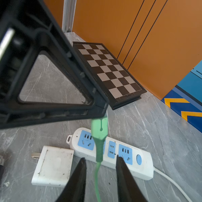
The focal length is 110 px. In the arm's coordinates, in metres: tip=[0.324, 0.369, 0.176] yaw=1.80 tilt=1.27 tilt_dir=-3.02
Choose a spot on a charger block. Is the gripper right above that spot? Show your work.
Charger block: at (54, 166)
Spot straight below the gripper: (102, 163)
Offset right in the image ≈ -0.043 m
Offset up in the image ≈ 0.027 m, ignoring height (the point only appears below the landing spot because of the viewpoint)
Image right, in the arm's axes = (cos(yaw), sin(yaw)) = (cos(1.80), sin(1.80)) = (-0.227, 0.974)
Image up, in the arm's axes = (-sin(yaw), cos(yaw)) = (-0.974, -0.227)
Move = offset right * image right + offset up * image up = -0.043 * (-0.227, 0.974) + 0.027 * (-0.974, -0.227) = (-0.017, -0.048) m
Target = tip + move = (0.324, 0.369) + (-0.017, -0.048) = (0.307, 0.321) m
Distance to move = sqrt((-0.017)^2 + (-0.048)^2) = 0.051 m
Lined up (within 0.02 m)? 0.051 >= 0.02, so no
